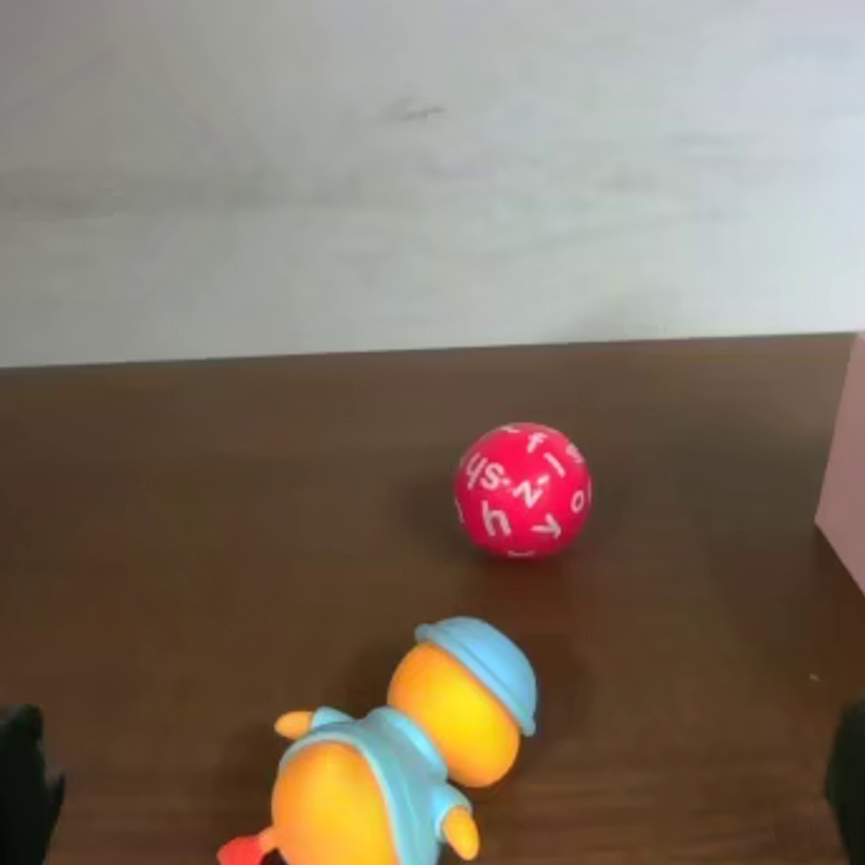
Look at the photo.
Using a heat-style depth colormap where near is light and far is dark, would the duck or the red ball be the lighter patch? Answer the duck or the red ball.
Answer:
The duck
For the red ball to have a smaller x coordinate than the duck, which way must the x-axis increase across the image: right or left?
Answer:
Left
Which side of the duck, right or left from the camera's view, can a gripper come in from sideways with no risk of bumping the red ball?
Answer:
Left
